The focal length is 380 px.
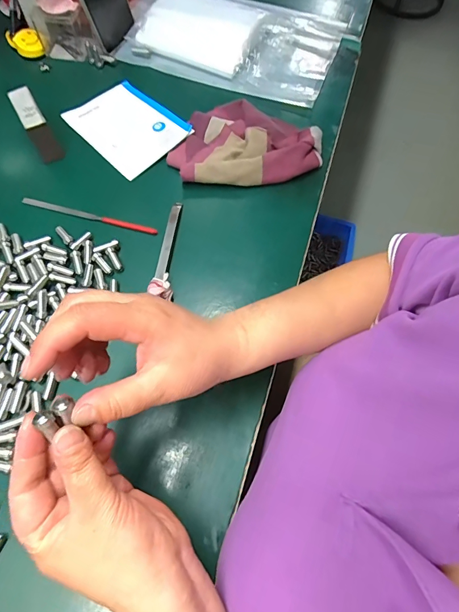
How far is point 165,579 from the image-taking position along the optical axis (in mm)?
201

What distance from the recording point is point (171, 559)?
21.0 centimetres

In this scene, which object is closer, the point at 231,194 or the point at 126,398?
the point at 126,398

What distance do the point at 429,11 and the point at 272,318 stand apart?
2.374 meters

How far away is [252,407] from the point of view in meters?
0.335

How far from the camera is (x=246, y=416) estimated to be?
1.090 ft

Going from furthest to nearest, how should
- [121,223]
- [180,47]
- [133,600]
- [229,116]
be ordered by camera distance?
[180,47] > [229,116] > [121,223] > [133,600]

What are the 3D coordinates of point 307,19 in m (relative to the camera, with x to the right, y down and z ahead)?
(0.117, -0.429, 0.566)

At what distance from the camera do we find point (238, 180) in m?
0.430

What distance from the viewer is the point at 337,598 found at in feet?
0.609

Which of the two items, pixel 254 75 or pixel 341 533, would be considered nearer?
pixel 341 533

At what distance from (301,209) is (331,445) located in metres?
0.278

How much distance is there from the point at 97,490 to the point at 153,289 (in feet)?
0.657

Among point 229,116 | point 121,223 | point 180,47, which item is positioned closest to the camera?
point 121,223

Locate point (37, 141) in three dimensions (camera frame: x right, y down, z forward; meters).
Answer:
(-0.221, -0.188, 0.431)

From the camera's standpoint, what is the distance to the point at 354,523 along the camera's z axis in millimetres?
198

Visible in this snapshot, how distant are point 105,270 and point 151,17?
1.306ft

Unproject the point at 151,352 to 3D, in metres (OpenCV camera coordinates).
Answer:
(-0.047, 0.028, 0.228)

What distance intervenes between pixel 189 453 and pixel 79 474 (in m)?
0.130

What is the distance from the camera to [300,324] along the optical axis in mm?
288

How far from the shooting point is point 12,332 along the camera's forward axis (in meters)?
0.351

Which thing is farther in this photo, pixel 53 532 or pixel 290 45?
pixel 290 45

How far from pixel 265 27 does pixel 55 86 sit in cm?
30.3
